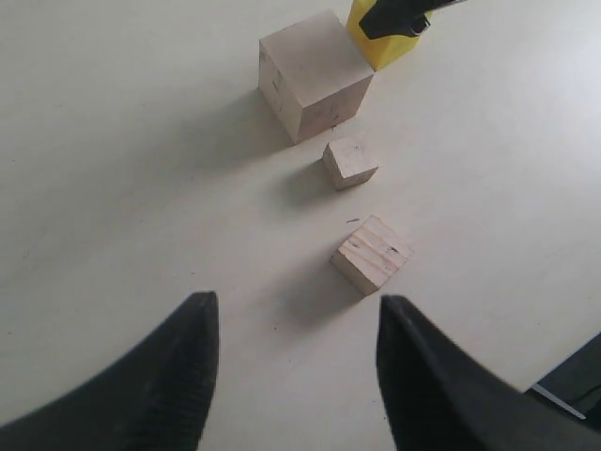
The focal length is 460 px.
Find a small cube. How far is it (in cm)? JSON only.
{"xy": [372, 254], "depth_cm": 40.3}
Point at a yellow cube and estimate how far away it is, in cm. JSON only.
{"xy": [382, 51], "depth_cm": 48.9}
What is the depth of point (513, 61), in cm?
54.1
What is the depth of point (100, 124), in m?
0.471
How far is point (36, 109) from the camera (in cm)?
47.0
